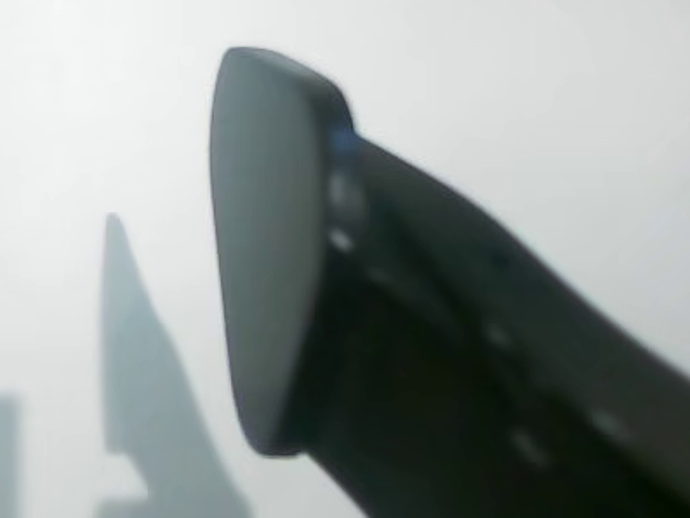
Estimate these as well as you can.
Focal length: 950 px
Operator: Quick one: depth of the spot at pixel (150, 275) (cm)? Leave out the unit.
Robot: 18.7
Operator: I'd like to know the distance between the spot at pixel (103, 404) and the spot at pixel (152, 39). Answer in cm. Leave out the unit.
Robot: 7.3
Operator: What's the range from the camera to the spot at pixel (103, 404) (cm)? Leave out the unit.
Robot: 18.6
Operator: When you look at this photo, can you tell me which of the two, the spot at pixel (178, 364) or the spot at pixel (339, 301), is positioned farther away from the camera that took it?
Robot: spot at pixel (178, 364)
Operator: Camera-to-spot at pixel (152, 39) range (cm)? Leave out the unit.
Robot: 18.5
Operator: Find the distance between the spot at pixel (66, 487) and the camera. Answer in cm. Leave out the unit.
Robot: 18.5
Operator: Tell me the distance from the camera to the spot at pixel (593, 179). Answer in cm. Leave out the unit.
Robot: 21.7
